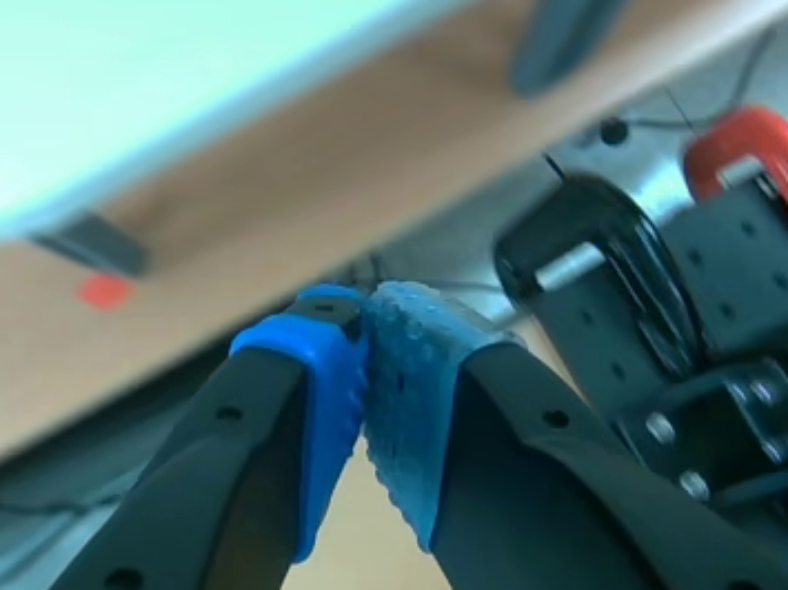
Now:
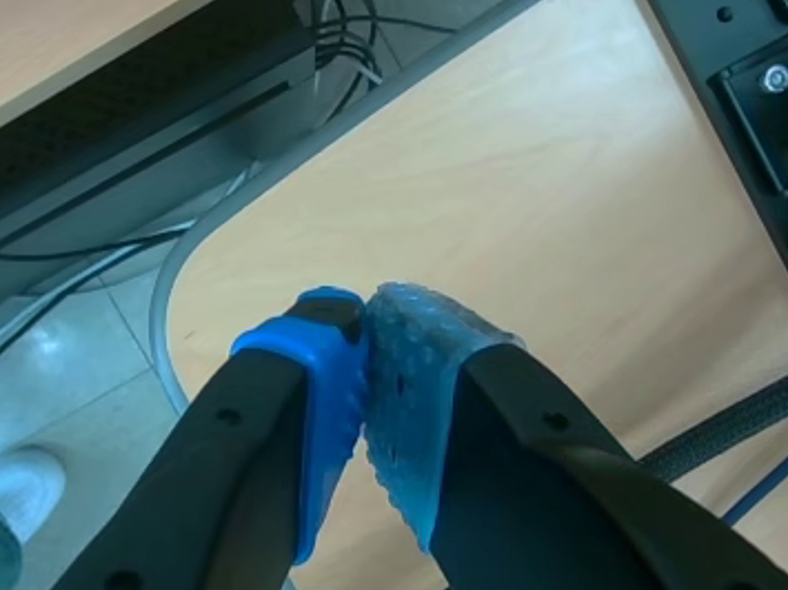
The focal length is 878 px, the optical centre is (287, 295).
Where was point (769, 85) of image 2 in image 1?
[657, 435]
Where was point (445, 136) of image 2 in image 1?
hidden
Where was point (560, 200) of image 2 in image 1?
hidden
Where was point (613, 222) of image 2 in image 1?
hidden
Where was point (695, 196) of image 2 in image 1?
hidden
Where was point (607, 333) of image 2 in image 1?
out of view
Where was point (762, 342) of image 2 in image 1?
out of view
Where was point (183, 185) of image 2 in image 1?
hidden
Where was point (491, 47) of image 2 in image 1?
hidden
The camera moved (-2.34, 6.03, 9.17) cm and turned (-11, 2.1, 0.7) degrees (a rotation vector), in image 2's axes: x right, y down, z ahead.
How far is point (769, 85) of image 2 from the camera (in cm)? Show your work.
In image 1: (657, 435)
Lens distortion: small
Corrected for the turn = (657, 435) rotated by (11, -2.1, -0.7) degrees = (616, 260)
Shift in y = 260 - 85 = 175 px
Pixels from centre = 260 - 295 = -35 px
Depth = (focal length · move down - pixels from centre · move ahead) / shift = (878 · 6.03 - (-35) · 9.17) / 175 = (5294.34 - (-320.95)) / 175 = 5615.29 / 175 = 32.1 cm
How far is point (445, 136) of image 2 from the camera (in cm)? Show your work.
In image 1: hidden, so can't triangulate
Depth by eye ≈ 34.4 cm
